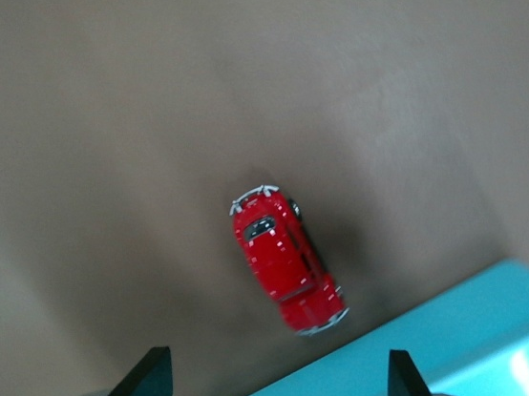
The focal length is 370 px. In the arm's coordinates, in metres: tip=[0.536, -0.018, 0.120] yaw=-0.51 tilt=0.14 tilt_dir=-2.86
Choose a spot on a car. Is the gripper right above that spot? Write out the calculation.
Car: pixel (283, 259)
Spot straight below the gripper: (303, 284)
Error right in the image ≈ -0.013 m
Error up in the image ≈ 0.018 m
Image right, in the arm's axes = (cos(yaw), sin(yaw)) = (cos(-0.51), sin(-0.51)) = (0.873, -0.488)
Image up, in the arm's axes = (-sin(yaw), cos(yaw)) = (0.488, 0.873)
Move = error right × image right + error up × image up = -0.013 × (0.873, -0.488) + 0.018 × (0.488, 0.873) = (-0.003, 0.022) m
Goal = tip + move = (0.536, -0.018) + (-0.003, 0.022) = (0.533, 0.004) m
Distance to move = √((-0.003)² + 0.022²) = 0.022 m
Lined up (within 0.02 m)? 0.022 ≥ 0.02, so no
